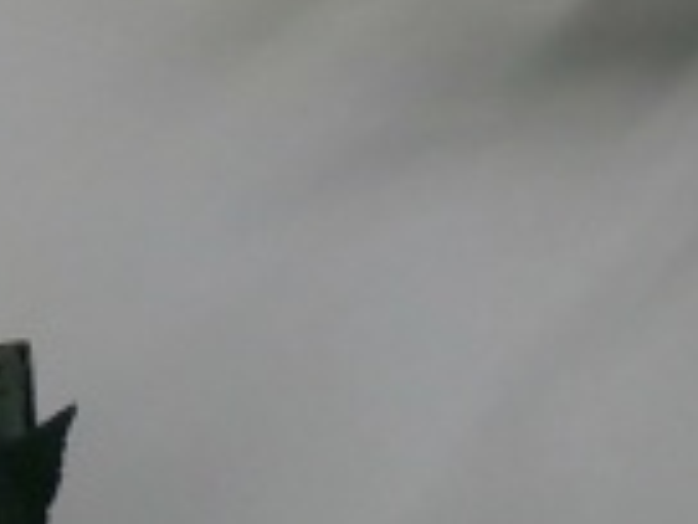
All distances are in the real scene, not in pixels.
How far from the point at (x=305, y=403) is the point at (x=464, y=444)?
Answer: Just about 3.2 centimeters.
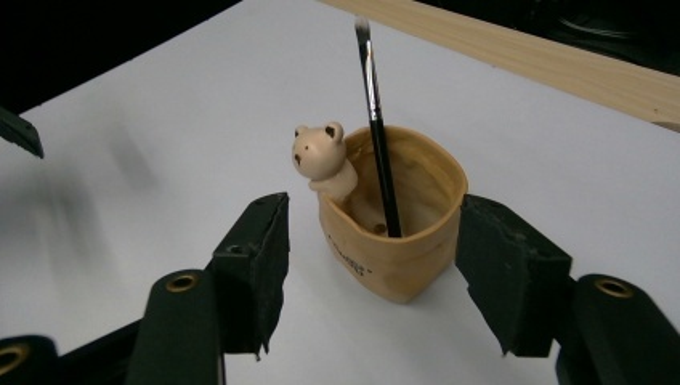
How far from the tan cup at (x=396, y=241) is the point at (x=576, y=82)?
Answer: Just about 30.0 centimeters.
